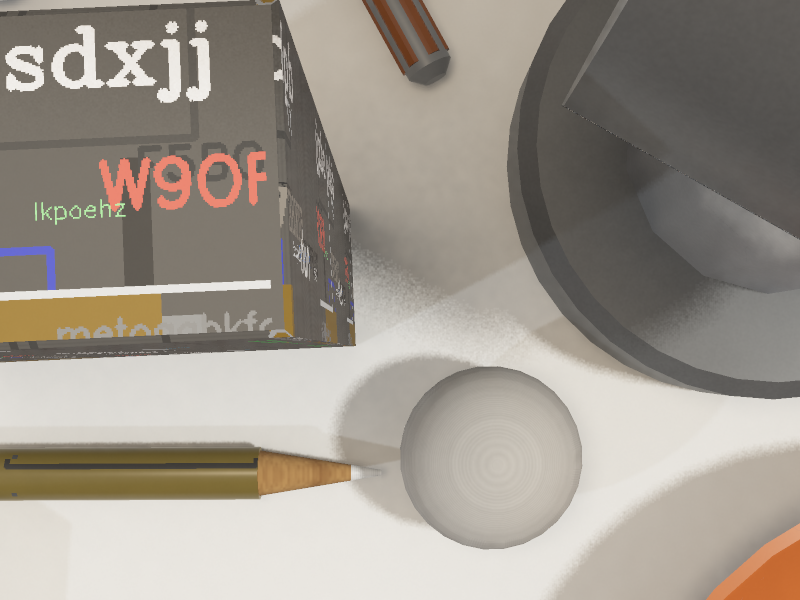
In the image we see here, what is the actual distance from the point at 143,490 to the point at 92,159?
0.180 m

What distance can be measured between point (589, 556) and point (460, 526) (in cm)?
5.1

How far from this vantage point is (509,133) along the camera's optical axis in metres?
0.303

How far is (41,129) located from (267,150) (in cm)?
2.4

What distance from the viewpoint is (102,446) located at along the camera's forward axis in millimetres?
304

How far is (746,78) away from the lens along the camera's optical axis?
13.5 centimetres

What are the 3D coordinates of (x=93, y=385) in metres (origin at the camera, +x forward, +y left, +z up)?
(0.305, 0.078, -0.022)

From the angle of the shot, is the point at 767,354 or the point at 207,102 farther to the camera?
the point at 767,354

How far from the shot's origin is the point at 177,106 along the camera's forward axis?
0.413 feet

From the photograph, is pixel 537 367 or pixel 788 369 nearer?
pixel 788 369

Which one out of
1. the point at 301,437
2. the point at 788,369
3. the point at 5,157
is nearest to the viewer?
the point at 5,157

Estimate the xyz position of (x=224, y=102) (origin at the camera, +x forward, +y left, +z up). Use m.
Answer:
(0.126, 0.018, 0.021)

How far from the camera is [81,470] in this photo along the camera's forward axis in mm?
291

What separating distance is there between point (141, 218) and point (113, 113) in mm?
11

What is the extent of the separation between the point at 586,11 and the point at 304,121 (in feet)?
0.446

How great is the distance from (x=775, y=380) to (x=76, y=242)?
18.9cm

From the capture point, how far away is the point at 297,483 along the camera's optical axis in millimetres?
294

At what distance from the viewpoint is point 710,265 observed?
0.259 meters

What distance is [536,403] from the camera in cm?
26.9

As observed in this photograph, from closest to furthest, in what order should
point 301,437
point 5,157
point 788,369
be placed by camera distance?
point 5,157, point 788,369, point 301,437

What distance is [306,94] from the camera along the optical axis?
16.3 cm

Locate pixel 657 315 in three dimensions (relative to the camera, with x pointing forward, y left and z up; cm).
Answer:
(27.1, -5.8, -0.4)
